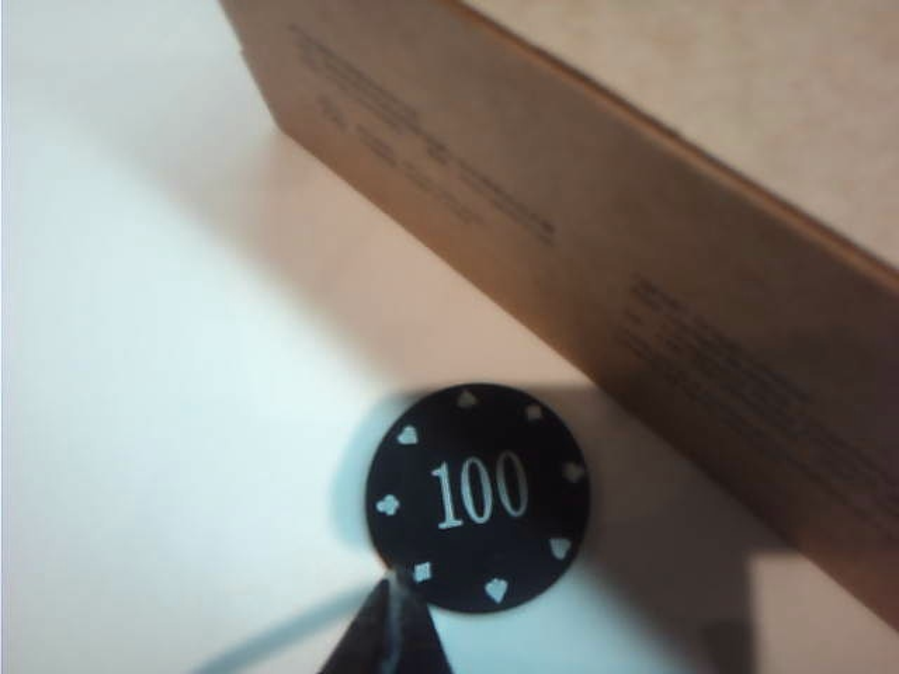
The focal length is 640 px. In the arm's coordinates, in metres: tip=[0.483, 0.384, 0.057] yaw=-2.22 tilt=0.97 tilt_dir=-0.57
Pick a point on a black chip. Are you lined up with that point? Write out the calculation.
Black chip: pixel (479, 485)
Going straight down, the gripper lands at: (408, 586)
Gap right in the image ≈ 0.012 m
Gap up in the image ≈ 0.016 m
Image right, in the arm's axes = (cos(yaw), sin(yaw)) = (cos(-2.22), sin(-2.22)) = (-0.605, -0.797)
Image up, in the arm's axes = (-sin(yaw), cos(yaw)) = (0.797, -0.605)
Move = gap right × image right + gap up × image up = 0.012 × (-0.605, -0.797) + 0.016 × (0.797, -0.605) = (0.005, -0.019) m
Goal = tip + move = (0.483, 0.384) + (0.005, -0.019) = (0.488, 0.365) m
Distance to move = √(0.005² + (-0.019)²) = 0.01965 m
Lined up (within 0.02 m)? 0.01965 < 0.02, so yes
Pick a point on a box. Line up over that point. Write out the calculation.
Box: pixel (738, 322)
Going straight down, the gripper lands at: (408, 586)
Gap right in the image ≈ 0.041 m
Gap up in the image ≈ 0.025 m
Image right, in the arm's axes = (cos(yaw), sin(yaw)) = (cos(-2.22), sin(-2.22)) = (-0.605, -0.797)
Image up, in the arm's axes = (-sin(yaw), cos(yaw)) = (0.797, -0.605)
Move = gap right × image right + gap up × image up = 0.041 × (-0.605, -0.797) + 0.025 × (0.797, -0.605) = (-0.005, -0.048) m
Goal = tip + move = (0.483, 0.384) + (-0.005, -0.048) = (0.478, 0.336) m
Distance to move = √((-0.005)² + (-0.048)²) = 0.048 m
Lined up before the move (within 0.02 m)? 0.048 ≥ 0.02, so no
